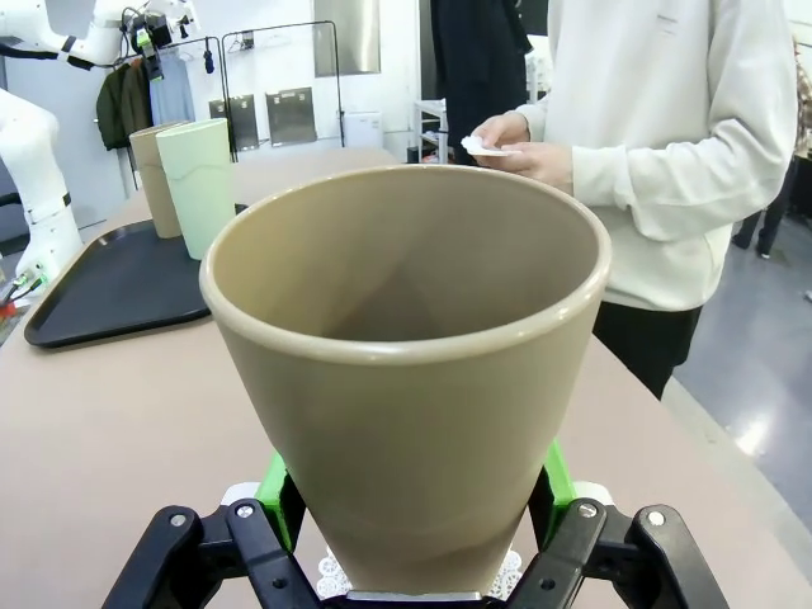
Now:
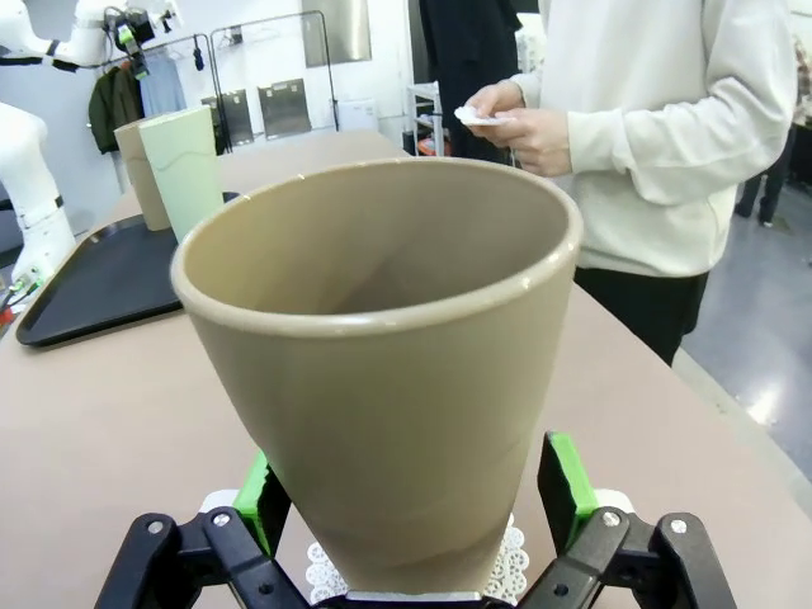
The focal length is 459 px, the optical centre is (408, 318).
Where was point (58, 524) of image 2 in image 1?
[68, 524]
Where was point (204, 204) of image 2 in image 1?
[217, 215]
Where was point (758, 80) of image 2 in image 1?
[759, 122]
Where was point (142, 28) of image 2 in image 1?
[159, 32]
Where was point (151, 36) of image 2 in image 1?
[168, 40]
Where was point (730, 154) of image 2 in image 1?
[728, 194]
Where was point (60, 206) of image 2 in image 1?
[67, 204]
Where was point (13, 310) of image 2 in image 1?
[15, 304]
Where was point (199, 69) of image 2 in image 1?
[209, 71]
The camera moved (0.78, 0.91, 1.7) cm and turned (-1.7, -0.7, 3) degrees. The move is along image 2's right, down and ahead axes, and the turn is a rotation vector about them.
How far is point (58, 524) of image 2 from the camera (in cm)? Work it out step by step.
In image 1: (68, 524)
Lens distortion: too large to triangulate
Depth ~ 19.6 cm
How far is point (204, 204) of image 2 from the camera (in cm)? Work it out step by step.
In image 1: (217, 215)
Lens distortion: too large to triangulate
Depth ~ 47.4 cm
